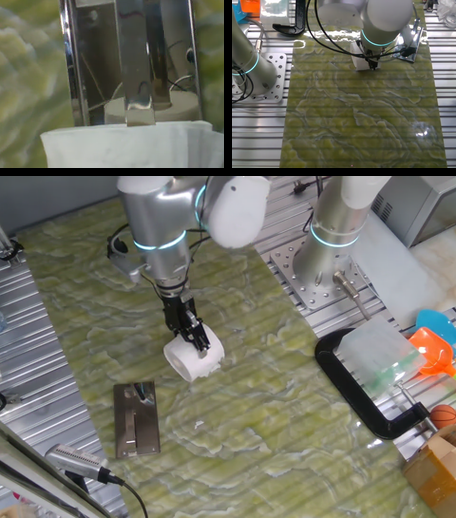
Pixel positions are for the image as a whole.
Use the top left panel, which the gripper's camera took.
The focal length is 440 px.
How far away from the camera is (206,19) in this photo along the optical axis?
34.1 centimetres

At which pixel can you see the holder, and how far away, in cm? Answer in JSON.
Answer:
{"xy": [93, 50], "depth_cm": 34.7}

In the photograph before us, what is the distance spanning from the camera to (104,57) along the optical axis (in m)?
0.346

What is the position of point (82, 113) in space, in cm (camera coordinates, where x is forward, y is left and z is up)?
(35.1, 2.4, -2.3)

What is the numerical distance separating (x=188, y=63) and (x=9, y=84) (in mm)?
145

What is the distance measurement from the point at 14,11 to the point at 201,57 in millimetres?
154

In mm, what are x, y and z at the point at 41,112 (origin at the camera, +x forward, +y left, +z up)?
(357, 57, -23)

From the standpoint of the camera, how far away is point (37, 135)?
14.09 inches

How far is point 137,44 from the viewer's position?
265mm

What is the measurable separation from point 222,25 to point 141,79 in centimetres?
11.1

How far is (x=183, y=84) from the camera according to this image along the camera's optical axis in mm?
339

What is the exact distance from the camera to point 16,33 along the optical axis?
14.05 inches

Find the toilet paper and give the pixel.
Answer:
[132,160]

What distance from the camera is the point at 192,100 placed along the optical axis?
337 millimetres

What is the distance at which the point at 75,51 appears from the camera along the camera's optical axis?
34.9cm

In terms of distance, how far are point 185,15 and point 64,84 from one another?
0.110 m
